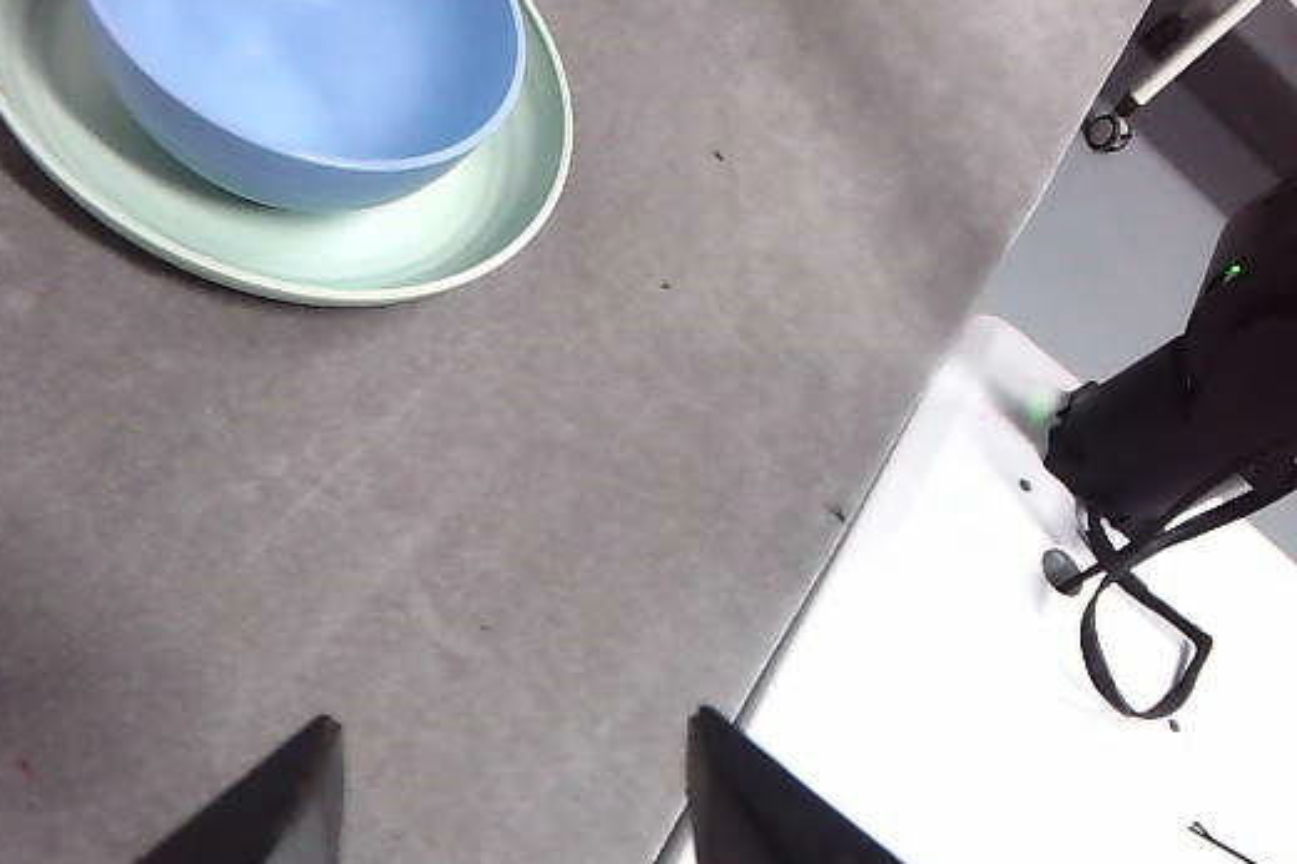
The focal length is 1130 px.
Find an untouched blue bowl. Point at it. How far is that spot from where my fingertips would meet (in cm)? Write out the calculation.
Where the fingertips would meet: at (527, 746), depth: about 12.3 cm
Untouched blue bowl: at (309, 36), depth: about 39.9 cm
Ahead = object depth - fingertip depth = 39.9 - 12.3 = 27.6 cm
Right of the fingertips: about -7.4 cm
Down from the fingertips: about -18.4 cm
Distance = sqrt(ahead^2 + right^2 + down^2) = sqrt(27.6^2 + (-7.4)^2 + (-18.4)^2) = 34.0 cm
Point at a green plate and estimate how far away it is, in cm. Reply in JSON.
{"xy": [414, 247], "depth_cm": 38.1}
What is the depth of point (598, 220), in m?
0.433
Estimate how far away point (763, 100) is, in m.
0.506
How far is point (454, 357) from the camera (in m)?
0.377
